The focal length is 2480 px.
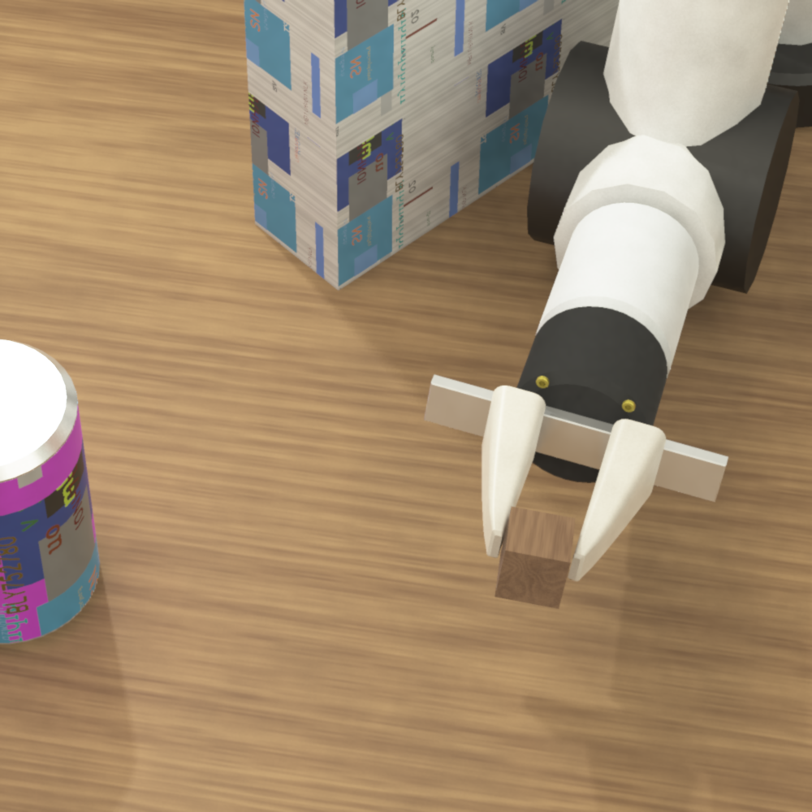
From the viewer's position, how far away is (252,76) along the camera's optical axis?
1.09 metres

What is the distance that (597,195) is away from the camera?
1039 millimetres

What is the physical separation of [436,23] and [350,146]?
64 mm

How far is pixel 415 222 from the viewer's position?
115.0cm

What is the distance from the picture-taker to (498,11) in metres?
1.10

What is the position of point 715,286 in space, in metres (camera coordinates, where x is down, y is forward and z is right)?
(-0.055, 1.142, 0.143)

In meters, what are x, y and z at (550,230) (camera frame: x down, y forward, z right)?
(-0.078, 1.096, 0.064)

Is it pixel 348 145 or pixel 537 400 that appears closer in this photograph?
pixel 537 400

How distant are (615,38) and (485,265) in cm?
13.7

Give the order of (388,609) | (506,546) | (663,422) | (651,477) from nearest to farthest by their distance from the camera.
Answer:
(506,546) < (651,477) < (388,609) < (663,422)

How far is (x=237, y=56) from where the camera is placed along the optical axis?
1.24m

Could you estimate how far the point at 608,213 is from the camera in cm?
103.1

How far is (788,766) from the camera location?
97.1 centimetres

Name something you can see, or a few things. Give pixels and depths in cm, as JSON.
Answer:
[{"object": "cube", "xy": [535, 557], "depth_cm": 88.7}]

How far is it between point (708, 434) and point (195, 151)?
29.4 centimetres

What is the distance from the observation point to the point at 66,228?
116.2 centimetres

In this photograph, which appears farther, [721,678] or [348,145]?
[348,145]

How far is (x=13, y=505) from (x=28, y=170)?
0.964 feet
